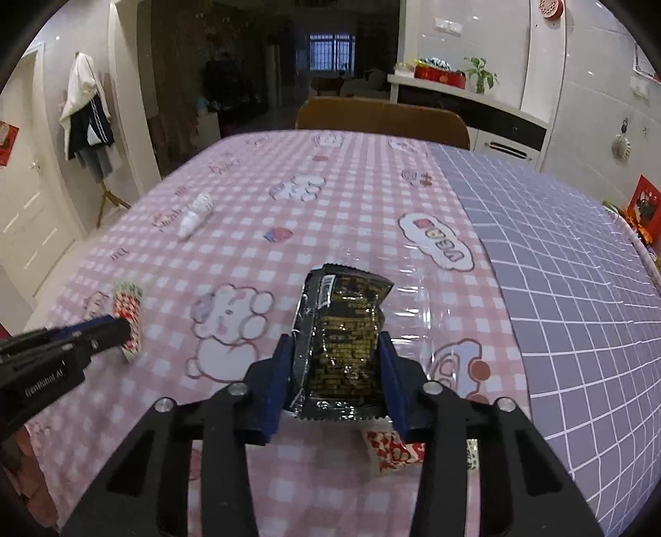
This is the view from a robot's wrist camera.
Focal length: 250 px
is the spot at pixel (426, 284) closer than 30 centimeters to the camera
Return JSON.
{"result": true}

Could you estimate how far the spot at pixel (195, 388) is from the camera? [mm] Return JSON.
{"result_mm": 134}

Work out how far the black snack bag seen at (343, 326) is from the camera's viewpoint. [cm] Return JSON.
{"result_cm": 12.3}

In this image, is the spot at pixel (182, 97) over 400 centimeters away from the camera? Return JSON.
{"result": false}

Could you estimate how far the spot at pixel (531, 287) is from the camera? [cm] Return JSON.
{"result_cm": 19.8}

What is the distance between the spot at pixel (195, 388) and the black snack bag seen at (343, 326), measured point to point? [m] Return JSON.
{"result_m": 0.105}

